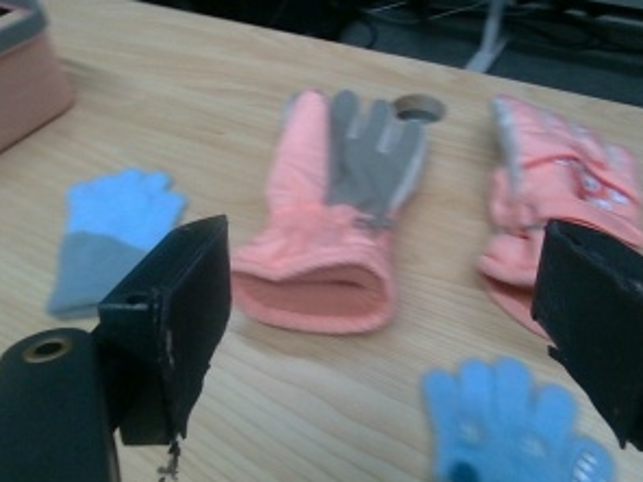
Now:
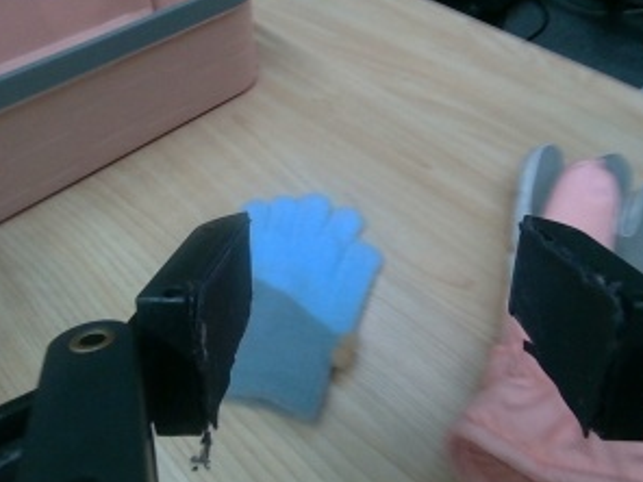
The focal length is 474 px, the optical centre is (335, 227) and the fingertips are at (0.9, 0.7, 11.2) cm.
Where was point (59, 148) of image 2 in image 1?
out of view
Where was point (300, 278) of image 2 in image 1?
[118, 224]
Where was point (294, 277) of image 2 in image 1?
[113, 224]
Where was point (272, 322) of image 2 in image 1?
[97, 256]
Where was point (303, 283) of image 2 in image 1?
[120, 227]
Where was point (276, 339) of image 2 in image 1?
[101, 265]
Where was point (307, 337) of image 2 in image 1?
[125, 258]
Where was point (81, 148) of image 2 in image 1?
out of view
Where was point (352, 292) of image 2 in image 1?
[162, 224]
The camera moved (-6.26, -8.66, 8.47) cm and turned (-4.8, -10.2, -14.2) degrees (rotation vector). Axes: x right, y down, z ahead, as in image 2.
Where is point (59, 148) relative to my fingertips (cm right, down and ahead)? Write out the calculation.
Same point in image 1: out of view, so can't triangulate
Depth ≈ 28.7 cm
Right of the camera ≈ -16.9 cm
Down from the camera ≈ -4.8 cm
From the fingertips = (right, down, depth) − fingertips = (-16.9, -4.8, 28.7) − (0.9, 0.7, 11.2) = (-17.8, -5.5, 17.5) cm
Between the fingers? no
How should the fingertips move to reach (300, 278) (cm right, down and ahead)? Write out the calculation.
Same point in image 1: (118, 224)
Lens distortion: small
Corrected for the turn = (118, 224) rotated by (4.8, 10.2, 14.2) degrees = (223, 145)
Disparity in y = 145 − 278 = -133 px
Pixels from centre = 145 − 227 = -82 px
Depth = (focal length × move down − pixels from centre × move ahead) / disparity = (474 × (-8.66) − (-82) × 8.47) / (-133) = (-4104.84 − (-694.54)) / (-133) = -3410.3 / (-133) = 25.6 cm
Right of the camera = (x − centre x) × depth / focal length = (300 − 335) × 25.6 / 474 = -1.9 cm
Down from the camera = (y − centre y) × depth / focal length = (278 − 227) × 25.6 / 474 = 2.8 cm
From the fingertips = (right, down, depth) − fingertips = (-1.9, 2.8, 25.6) − (0.9, 0.7, 11.2) = (-2.8, 2.1, 14.4) cm
Between the fingers? no
